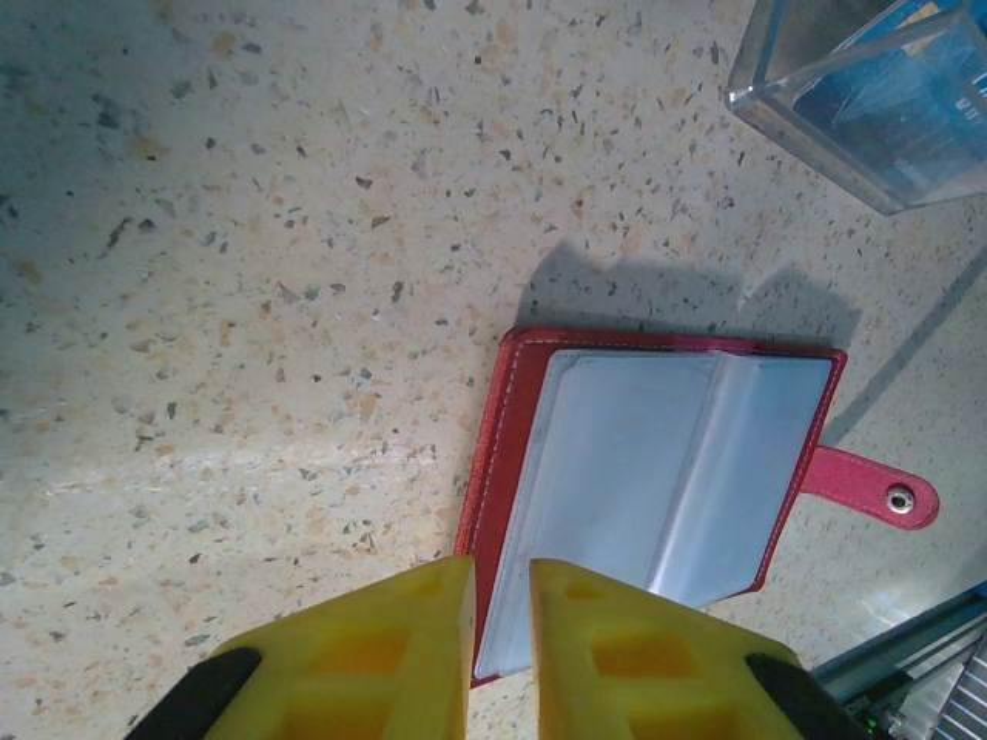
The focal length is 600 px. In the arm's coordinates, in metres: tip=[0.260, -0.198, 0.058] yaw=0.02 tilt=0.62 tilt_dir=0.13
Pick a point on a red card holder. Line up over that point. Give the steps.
Red card holder: at (869, 486)
Spot straight below the gripper: (374, 455)
Error right in the picture ≈ 0.192 m
Error up in the picture ≈ -0.069 m
Picture right, in the arm's axes = (cos(yaw), sin(yaw)) = (cos(0.02), sin(0.02)) = (1.000, 0.020)
Picture up, in the arm's axes = (-sin(yaw), cos(yaw)) = (-0.020, 1.000)
Move = error right × picture right + error up × picture up = 0.192 × (1.000, 0.020) + (-0.069) × (-0.020, 1.000) = (0.193, -0.065) m
Goal = tip + move = (0.260, -0.198) + (0.193, -0.065) = (0.453, -0.263) m
Length of the move = √(0.193² + (-0.065)²) = 0.204 m
Already lined up (within 0.02 m)? 0.204 ≥ 0.02, so no
